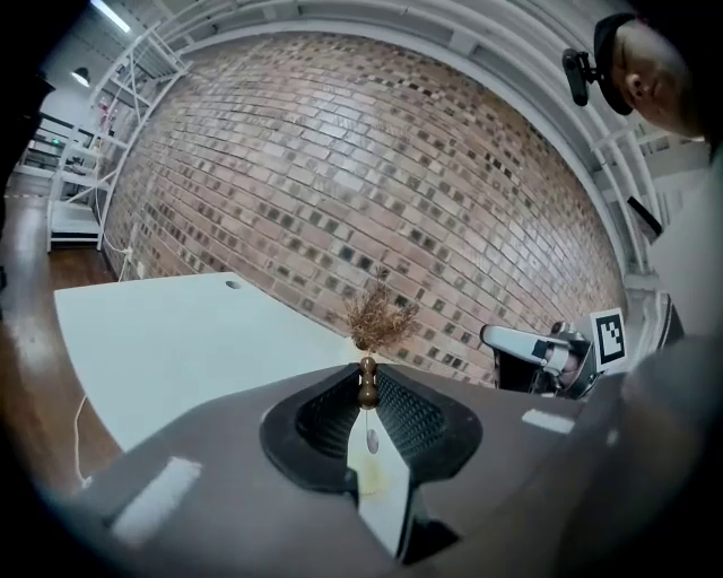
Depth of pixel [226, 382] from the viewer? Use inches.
~8.8 in.
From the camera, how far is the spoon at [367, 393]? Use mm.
~96 mm.
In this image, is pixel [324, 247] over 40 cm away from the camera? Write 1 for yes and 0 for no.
1
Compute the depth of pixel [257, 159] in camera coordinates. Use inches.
~22.0 in.
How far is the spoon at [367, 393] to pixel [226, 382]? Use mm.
~291 mm.
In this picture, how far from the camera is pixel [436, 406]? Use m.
~0.053 m.
